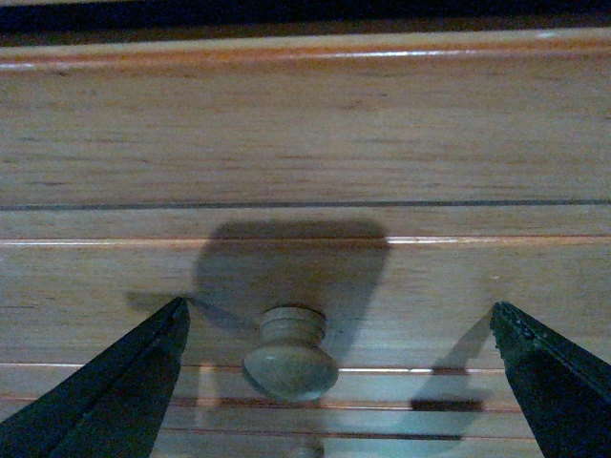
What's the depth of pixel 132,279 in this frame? 0.095 meters
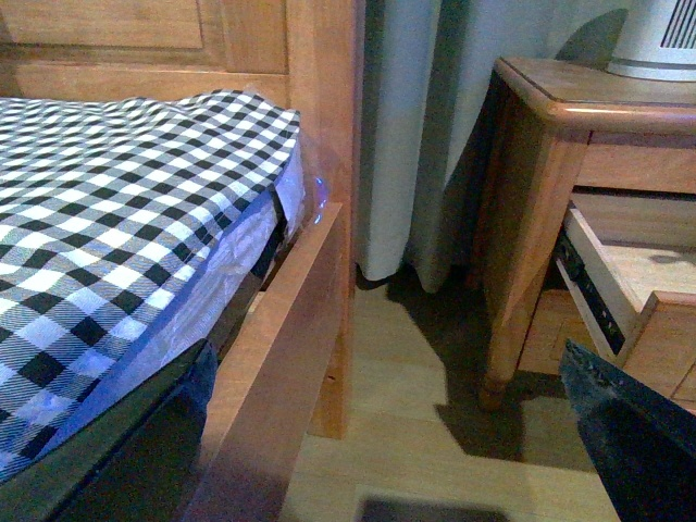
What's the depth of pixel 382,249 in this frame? 0.924 meters
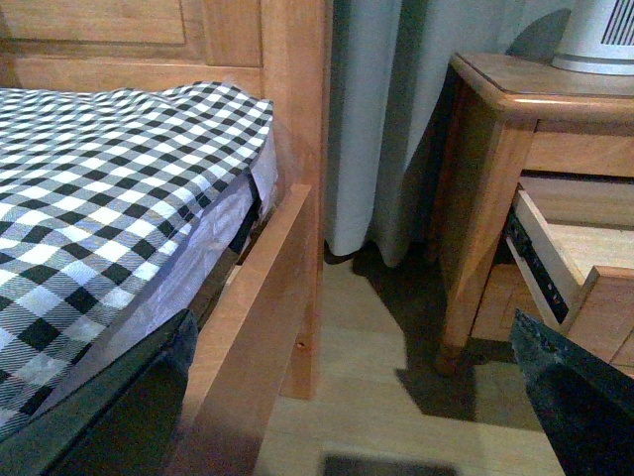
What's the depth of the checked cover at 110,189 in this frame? 0.221 meters
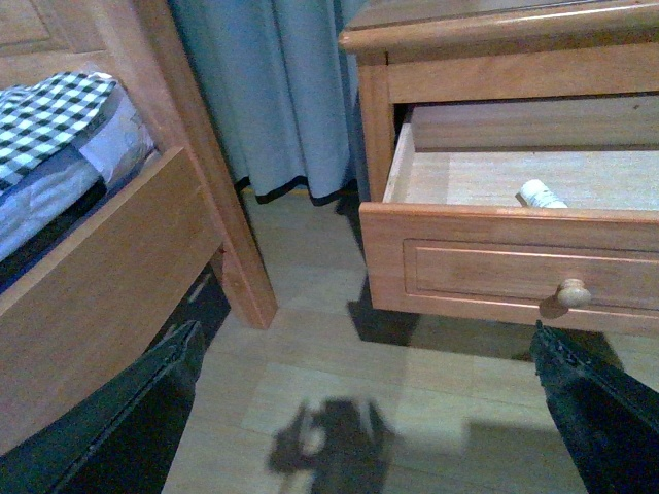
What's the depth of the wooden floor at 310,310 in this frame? 0.821 meters
